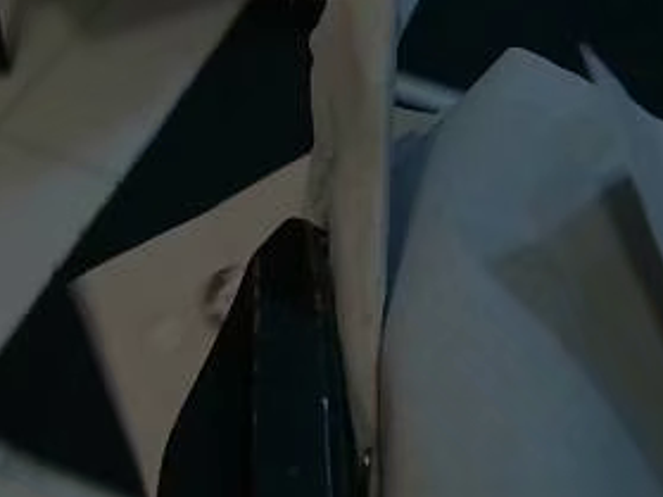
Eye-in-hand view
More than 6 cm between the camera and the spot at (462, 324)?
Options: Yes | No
Yes
